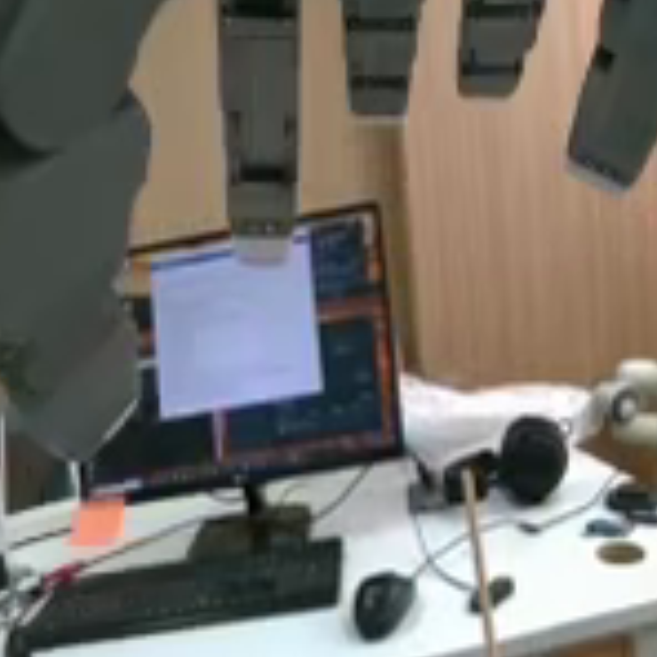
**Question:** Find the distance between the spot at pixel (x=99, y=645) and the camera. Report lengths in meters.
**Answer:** 0.789 m

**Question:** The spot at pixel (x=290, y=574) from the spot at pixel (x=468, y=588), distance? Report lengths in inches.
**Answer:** 9.6 in

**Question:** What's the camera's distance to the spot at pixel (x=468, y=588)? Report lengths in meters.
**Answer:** 0.760 m

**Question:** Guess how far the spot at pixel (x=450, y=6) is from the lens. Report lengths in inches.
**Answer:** 99.8 in

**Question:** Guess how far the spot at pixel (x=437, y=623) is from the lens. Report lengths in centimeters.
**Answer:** 70.2 cm

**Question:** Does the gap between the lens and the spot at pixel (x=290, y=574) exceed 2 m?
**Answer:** No

